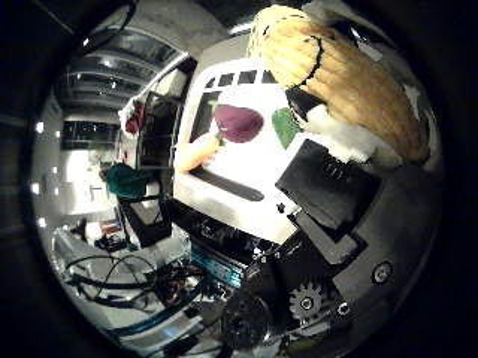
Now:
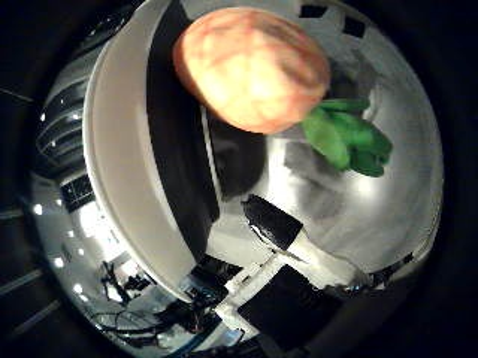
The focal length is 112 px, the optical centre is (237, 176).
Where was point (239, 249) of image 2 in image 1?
[257, 217]
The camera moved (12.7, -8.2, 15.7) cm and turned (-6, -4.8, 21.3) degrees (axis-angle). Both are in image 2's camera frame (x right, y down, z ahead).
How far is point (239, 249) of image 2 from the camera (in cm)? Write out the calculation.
Match in image 1: (257, 217)
Lens distortion: too large to triangulate
Depth by eye ~ 19.3 cm
